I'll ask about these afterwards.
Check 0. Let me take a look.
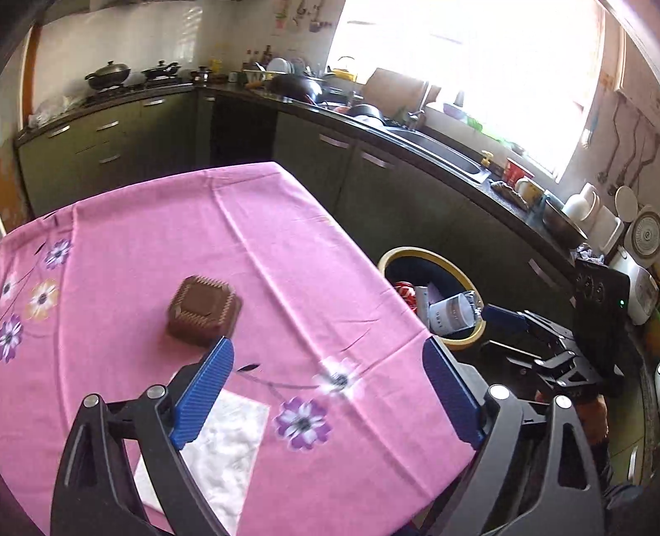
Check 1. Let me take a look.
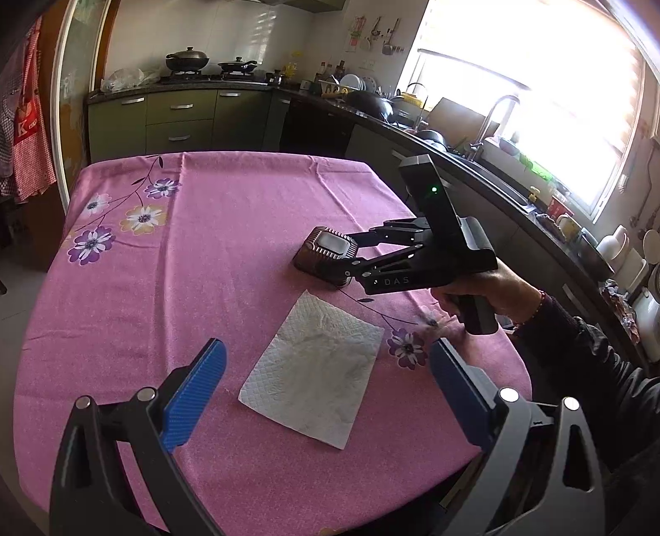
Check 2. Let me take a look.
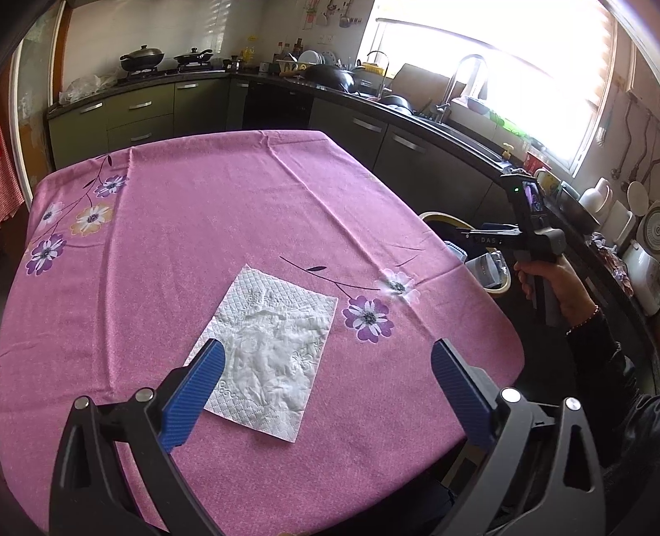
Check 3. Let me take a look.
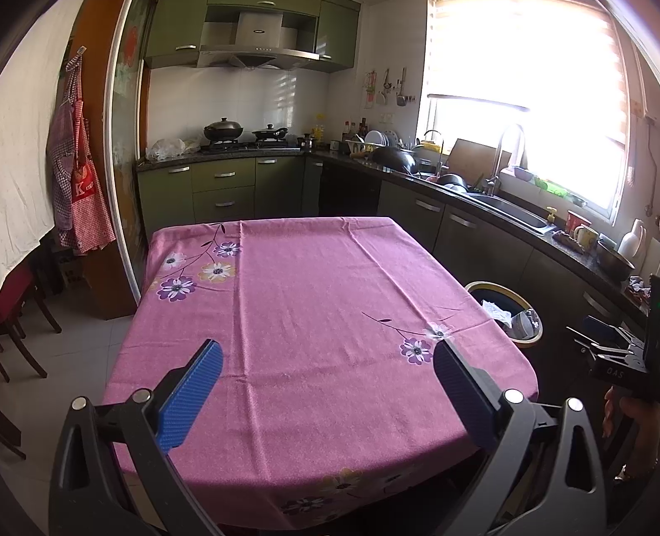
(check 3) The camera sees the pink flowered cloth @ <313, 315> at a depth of 37 cm.
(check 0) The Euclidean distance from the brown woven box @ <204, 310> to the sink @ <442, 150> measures 109 cm.
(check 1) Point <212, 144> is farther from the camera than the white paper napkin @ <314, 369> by 127 cm.
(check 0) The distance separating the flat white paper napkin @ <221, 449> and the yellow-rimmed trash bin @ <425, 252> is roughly 49 cm.
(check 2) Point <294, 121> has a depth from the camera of 109 cm.
